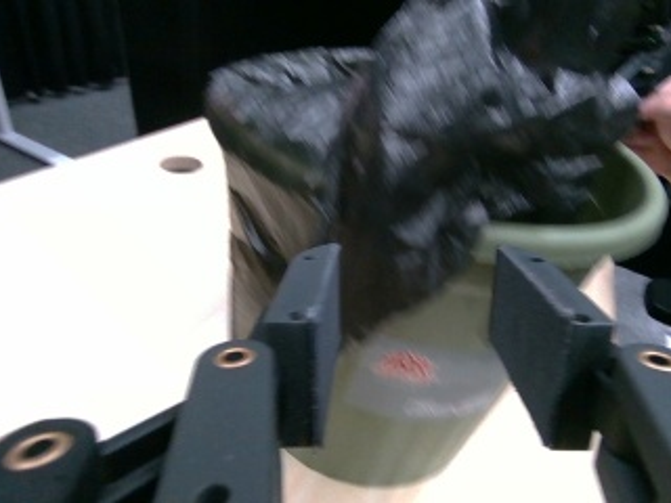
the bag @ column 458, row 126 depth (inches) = 5.6
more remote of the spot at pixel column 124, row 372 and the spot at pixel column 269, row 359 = spot at pixel column 124, row 372
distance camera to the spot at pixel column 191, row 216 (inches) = 18.8
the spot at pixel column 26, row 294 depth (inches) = 14.4
